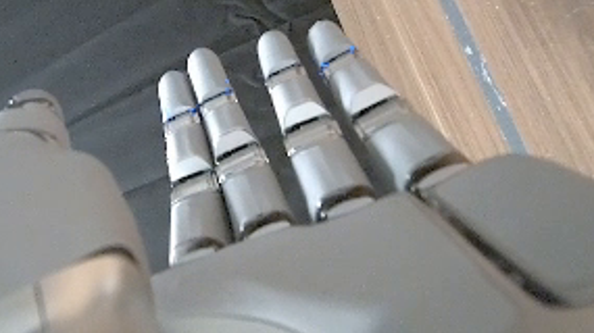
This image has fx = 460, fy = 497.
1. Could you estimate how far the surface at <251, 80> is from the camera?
That's 21.7 in.
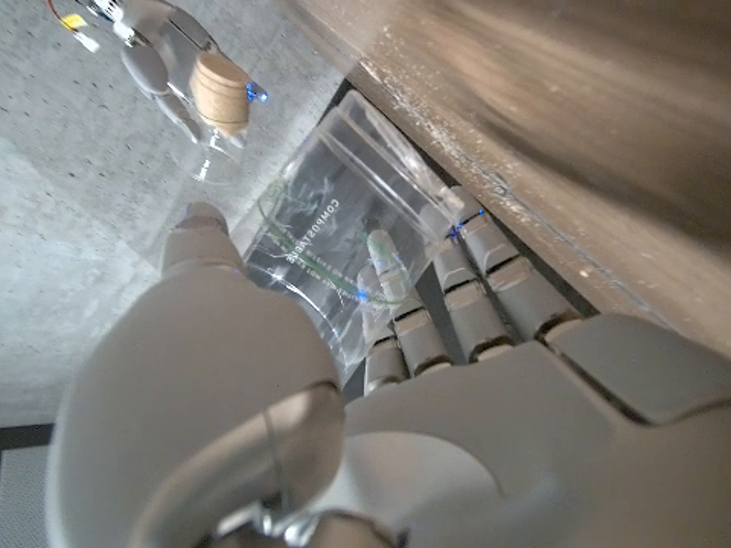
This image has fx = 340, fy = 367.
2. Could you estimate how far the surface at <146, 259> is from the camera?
That's 42.9 in.
